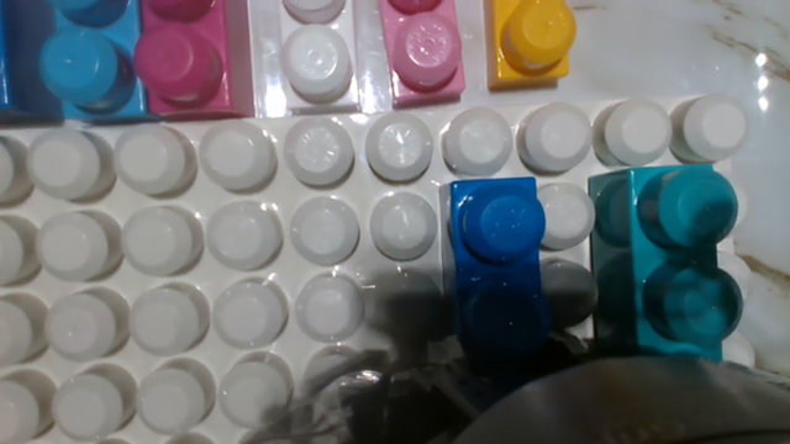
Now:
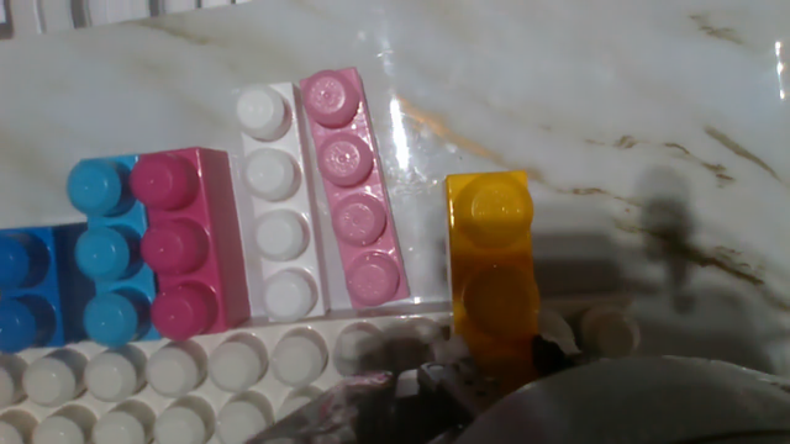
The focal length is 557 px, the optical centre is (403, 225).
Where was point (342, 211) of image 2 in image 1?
out of view
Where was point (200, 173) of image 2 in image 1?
out of view
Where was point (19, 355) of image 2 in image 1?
out of view
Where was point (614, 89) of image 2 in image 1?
out of view
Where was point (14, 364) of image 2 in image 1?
out of view
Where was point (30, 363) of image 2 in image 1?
out of view
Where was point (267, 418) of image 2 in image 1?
[276, 218]
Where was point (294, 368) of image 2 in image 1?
[318, 152]
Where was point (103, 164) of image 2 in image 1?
out of view
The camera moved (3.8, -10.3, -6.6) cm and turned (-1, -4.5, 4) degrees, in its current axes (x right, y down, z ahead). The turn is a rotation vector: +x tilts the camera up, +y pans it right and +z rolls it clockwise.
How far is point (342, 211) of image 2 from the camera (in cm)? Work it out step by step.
Same point in image 1: out of view, so can't triangulate
Estimated depth ≈ 28.4 cm
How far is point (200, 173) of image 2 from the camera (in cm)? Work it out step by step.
Same point in image 1: out of view, so can't triangulate
Estimated depth ≈ 27.8 cm
